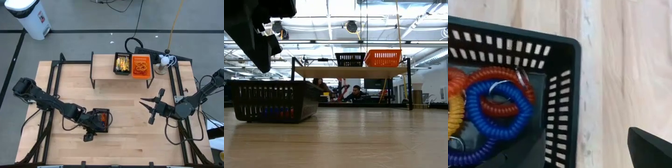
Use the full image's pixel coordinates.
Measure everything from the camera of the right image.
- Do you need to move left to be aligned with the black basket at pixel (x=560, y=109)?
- yes
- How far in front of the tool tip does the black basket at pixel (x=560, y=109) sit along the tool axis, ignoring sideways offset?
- 1.7 inches ahead.
